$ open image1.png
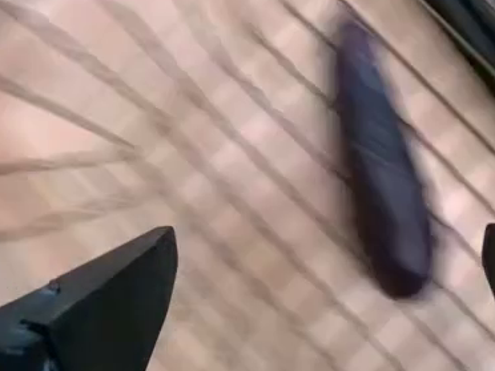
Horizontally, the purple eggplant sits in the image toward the right.
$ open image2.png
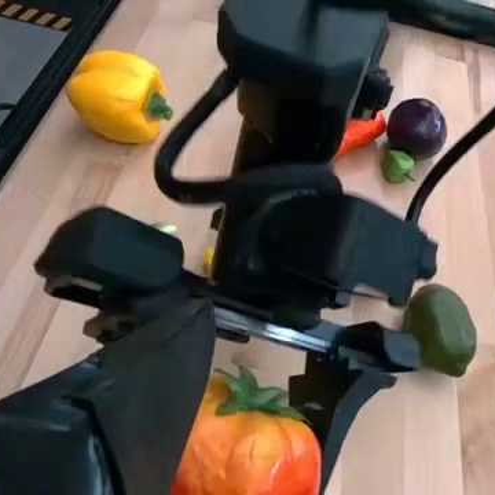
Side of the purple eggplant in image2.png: right.
